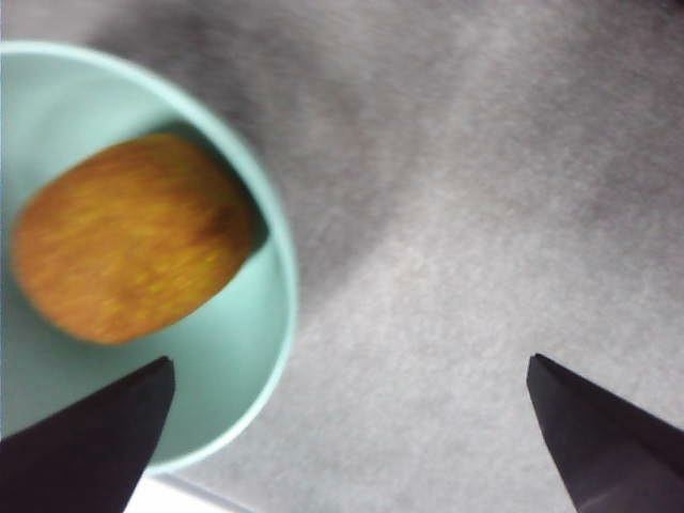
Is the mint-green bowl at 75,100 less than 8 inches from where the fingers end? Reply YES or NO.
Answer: YES
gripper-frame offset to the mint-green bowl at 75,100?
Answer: 3.3 inches to the left, 2.5 inches up, 2.0 inches forward
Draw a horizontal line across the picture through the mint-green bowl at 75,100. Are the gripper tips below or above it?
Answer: below
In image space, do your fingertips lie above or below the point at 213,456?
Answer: above
